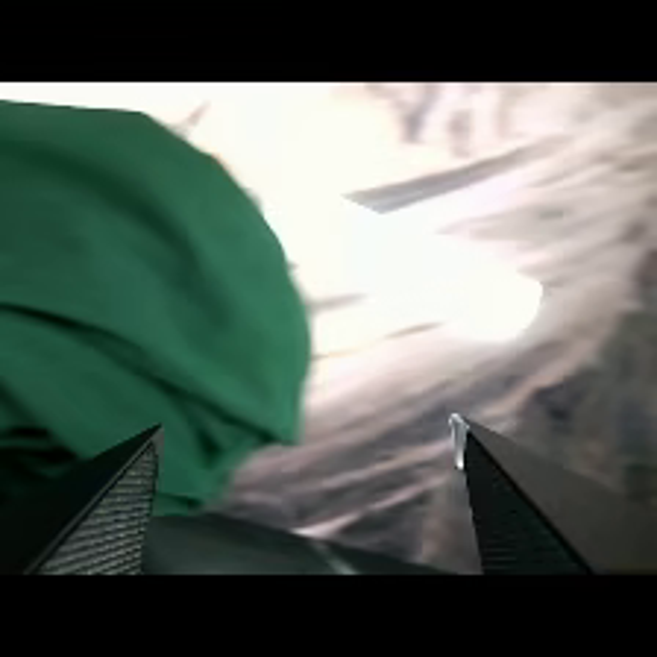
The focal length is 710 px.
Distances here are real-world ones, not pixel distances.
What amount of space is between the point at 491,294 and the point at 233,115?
19.2cm

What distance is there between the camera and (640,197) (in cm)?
47.5

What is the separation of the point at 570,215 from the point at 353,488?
0.226 m

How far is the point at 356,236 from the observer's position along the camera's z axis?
0.415 metres

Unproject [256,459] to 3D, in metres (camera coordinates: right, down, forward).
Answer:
(-0.028, 0.068, 0.404)

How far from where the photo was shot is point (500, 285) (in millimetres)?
446

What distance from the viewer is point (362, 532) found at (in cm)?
42.7

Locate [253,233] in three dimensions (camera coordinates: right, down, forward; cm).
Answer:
(-2.7, -5.5, 36.2)

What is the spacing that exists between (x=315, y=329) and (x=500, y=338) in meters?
0.124

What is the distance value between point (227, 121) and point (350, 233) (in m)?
0.094

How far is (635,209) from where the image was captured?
0.474m

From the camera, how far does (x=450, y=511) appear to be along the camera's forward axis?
1.456 ft

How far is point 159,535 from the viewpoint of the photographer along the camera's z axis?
38.4 cm

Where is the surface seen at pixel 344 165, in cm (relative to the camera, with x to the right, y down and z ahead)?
(2.2, -10.2, 41.1)

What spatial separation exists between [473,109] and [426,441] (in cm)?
20.7

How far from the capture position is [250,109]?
1.286 feet

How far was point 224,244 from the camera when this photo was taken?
0.346 m

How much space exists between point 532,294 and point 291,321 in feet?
0.557
